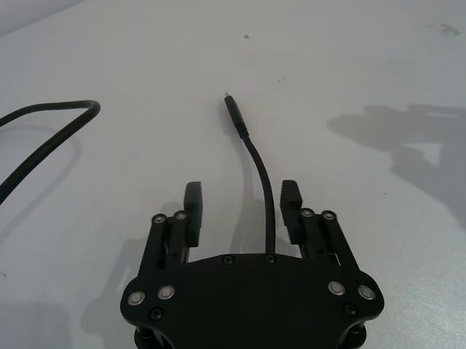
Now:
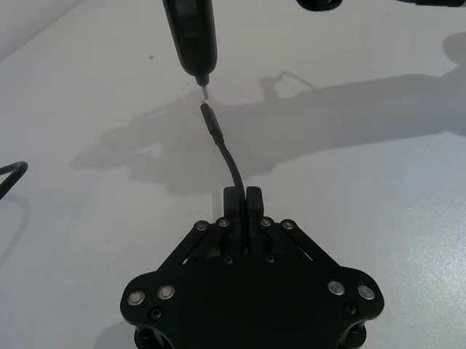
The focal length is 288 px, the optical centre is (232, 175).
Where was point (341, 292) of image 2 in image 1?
on the gripper
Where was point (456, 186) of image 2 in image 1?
out of view
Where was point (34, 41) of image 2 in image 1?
out of view
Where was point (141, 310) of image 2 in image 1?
on the gripper
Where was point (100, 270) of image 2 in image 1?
hidden
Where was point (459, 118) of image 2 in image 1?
out of view
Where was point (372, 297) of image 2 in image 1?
on the gripper
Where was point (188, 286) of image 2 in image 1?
on the gripper
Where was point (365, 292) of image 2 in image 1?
on the gripper
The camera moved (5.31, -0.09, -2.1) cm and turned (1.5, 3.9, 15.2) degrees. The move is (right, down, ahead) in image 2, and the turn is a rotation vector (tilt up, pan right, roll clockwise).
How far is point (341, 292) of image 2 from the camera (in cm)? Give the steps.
Same point in image 1: it moves with the camera, so can't triangulate
Depth by eye ≈ 10.4 cm
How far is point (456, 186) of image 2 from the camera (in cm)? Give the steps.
Same point in image 1: out of view, so can't triangulate
Depth by eye ≈ 21.1 cm
